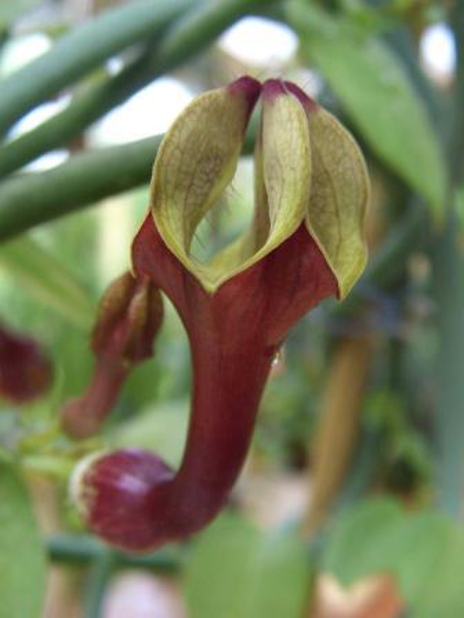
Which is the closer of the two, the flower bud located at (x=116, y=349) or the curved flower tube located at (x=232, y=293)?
The nearer one is the curved flower tube.

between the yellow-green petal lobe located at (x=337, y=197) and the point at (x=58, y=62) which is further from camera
Looks like the point at (x=58, y=62).

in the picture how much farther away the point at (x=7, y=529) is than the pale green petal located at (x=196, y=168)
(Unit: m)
0.024 m, approximately.

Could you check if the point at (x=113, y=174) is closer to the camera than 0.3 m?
Yes.

